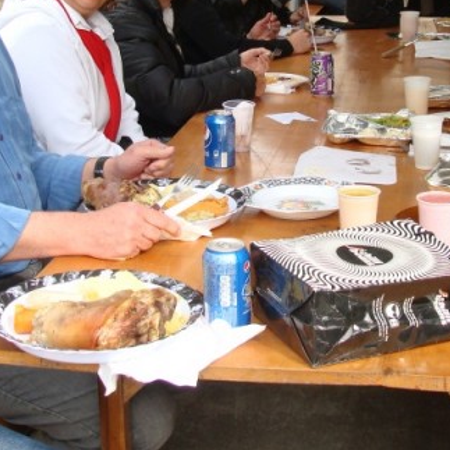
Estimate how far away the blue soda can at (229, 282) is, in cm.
163.8
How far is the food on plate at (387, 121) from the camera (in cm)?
297.6
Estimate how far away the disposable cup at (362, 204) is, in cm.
203.1
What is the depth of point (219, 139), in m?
2.588
